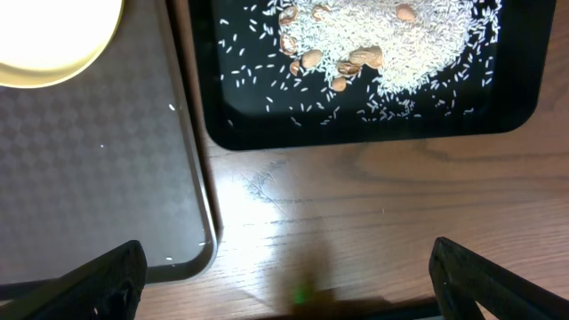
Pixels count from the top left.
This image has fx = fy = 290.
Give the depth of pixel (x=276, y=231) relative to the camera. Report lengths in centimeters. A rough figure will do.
31
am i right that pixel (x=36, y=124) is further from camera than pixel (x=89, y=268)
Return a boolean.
True
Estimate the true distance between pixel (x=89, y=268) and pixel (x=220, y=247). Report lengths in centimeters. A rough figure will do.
25
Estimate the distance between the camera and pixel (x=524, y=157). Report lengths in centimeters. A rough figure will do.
29
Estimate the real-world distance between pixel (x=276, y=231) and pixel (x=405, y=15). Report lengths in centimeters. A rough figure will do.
24
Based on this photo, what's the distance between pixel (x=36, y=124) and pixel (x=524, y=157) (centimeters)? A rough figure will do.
48
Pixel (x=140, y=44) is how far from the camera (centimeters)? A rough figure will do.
25
